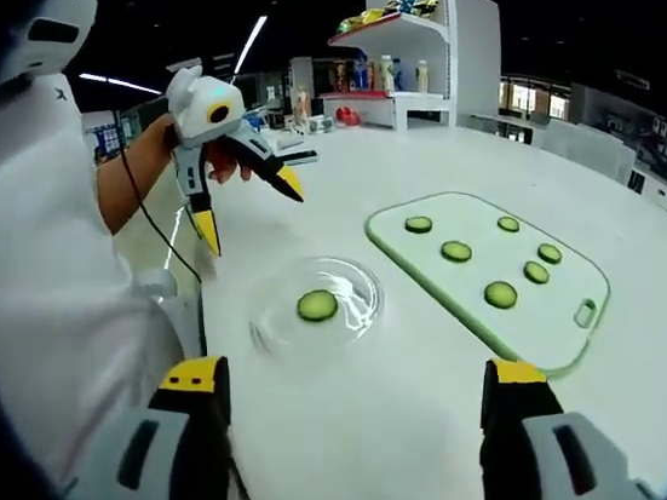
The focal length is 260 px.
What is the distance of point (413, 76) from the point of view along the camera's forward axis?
1.04m

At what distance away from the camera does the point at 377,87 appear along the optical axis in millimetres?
1166

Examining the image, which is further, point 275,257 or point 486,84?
point 486,84

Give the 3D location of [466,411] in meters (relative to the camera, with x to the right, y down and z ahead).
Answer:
(0.080, 0.102, 0.121)

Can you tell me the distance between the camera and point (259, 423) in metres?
0.13

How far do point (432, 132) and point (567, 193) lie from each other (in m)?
0.65

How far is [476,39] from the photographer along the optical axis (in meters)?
1.82

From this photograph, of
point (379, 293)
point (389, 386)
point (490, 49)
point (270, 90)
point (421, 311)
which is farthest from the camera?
point (270, 90)

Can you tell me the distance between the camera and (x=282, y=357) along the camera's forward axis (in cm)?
17.5

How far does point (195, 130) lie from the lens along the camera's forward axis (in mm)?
215

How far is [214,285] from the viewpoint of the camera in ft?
0.82

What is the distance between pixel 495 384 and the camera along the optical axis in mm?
74

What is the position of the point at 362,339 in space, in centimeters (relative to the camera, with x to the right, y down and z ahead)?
(2.1, 6.7, 18.2)

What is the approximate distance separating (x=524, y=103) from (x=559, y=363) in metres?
5.72

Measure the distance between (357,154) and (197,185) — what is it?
0.47 meters

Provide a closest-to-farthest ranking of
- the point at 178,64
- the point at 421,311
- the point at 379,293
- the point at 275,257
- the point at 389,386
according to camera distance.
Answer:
the point at 389,386
the point at 421,311
the point at 379,293
the point at 275,257
the point at 178,64

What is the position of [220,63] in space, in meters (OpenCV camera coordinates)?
(-2.822, -4.389, 4.524)

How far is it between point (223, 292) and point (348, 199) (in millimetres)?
235

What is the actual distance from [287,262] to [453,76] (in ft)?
3.88

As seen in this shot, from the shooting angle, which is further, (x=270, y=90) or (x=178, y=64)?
(x=270, y=90)

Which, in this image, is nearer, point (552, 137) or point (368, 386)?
point (368, 386)

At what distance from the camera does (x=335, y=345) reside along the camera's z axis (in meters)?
0.18

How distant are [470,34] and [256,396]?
3.32m
